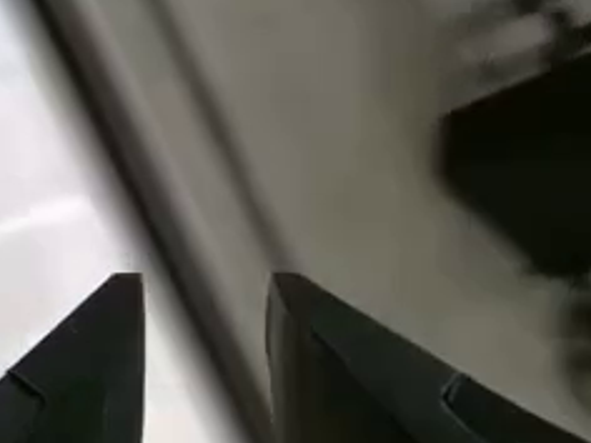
Measured from the camera, the surface at 159,113 is 1.67 m away.
The depth of the surface at 509,234 is 2.59 m.
Along the camera's viewing axis, the surface at 494,21 is 3.10 m out.
